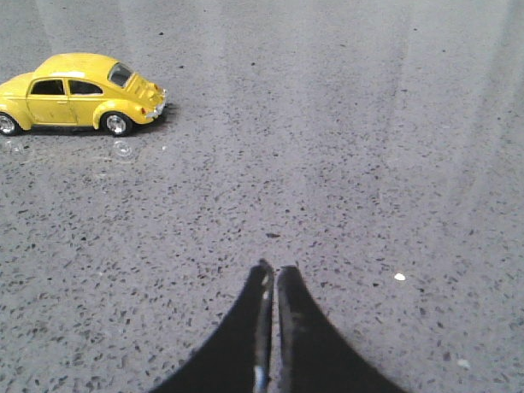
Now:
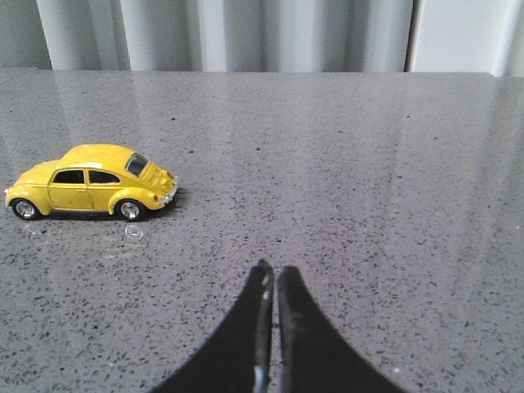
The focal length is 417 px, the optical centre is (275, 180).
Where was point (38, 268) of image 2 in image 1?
[22, 183]
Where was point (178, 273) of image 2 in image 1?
[169, 187]
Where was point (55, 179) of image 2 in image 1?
[33, 91]
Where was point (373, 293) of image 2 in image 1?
[373, 204]
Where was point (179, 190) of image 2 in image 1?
[168, 105]
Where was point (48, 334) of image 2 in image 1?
[34, 246]
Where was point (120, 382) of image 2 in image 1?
[110, 290]
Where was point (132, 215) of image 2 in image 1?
[118, 130]
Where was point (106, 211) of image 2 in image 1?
[91, 125]
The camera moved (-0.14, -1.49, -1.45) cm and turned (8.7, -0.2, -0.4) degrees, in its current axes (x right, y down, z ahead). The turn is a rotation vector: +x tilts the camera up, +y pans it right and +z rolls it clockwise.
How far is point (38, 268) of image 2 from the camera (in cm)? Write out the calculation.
In image 1: (22, 183)
Lens distortion: small
With the camera's turn undone = (22, 183) rotated by (-8.7, 0.2, 0.4) degrees = (21, 245)
Parallax in y = 245 - 268 = -23 px
Pixels from centre = 245 - 180 = 65 px
Depth = (focal length * move down - pixels from centre * move ahead) / parallax = (417 * (-1.49) - 65 * (-1.45)) / (-23) = (-621.33 - (-94.25)) / (-23) = -527.08 / (-23) = 22.9 cm
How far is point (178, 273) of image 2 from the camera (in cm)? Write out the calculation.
In image 1: (169, 187)
Lens distortion: small
With the camera's turn undone = (169, 187) rotated by (-8.7, 0.2, 0.4) degrees = (169, 250)
Parallax in y = 250 - 273 = -23 px
Pixels from centre = 250 - 180 = 70 px
Depth = (focal length * move down - pixels from centre * move ahead) / parallax = (417 * (-1.49) - 70 * (-1.45)) / (-23) = (-621.33 - (-101.5)) / (-23) = -519.83 / (-23) = 22.6 cm
